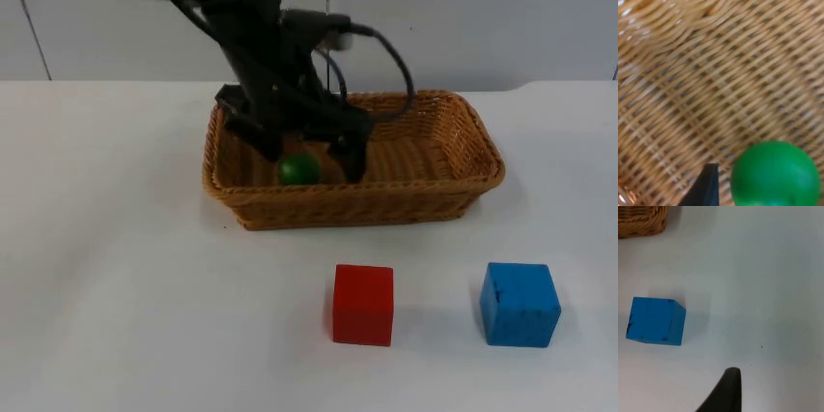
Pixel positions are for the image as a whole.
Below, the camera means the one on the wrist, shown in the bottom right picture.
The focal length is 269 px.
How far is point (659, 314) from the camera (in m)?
0.310
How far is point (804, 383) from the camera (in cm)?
33.2
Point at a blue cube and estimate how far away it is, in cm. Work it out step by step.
Pixel: (655, 321)
Endpoints: (629, 317), (684, 324)
Size in the image = √((684 - 629)² + (324 - 317)²) = 55 px
Physical size ≈ 6.5 cm
Distance from the camera = focal length × physical size / size in the image = 269 × 6.5 / 55 = 31.8 cm
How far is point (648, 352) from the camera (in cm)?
34.9
